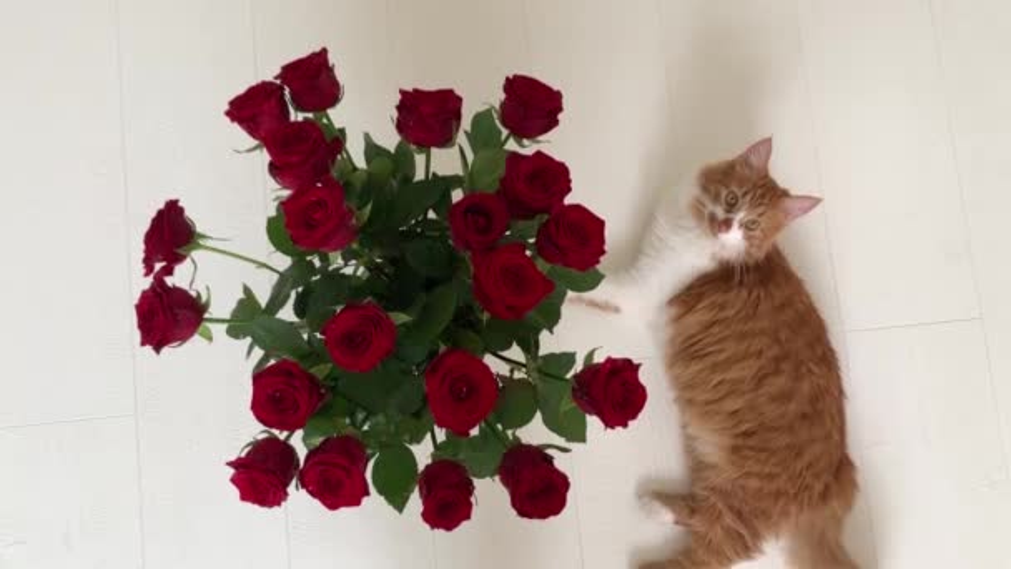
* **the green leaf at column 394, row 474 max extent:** 6 centimeters
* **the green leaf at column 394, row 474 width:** 4 centimeters
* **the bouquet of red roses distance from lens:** 91 centimeters
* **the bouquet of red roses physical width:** 44 centimeters
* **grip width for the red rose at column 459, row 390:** 5 centimeters
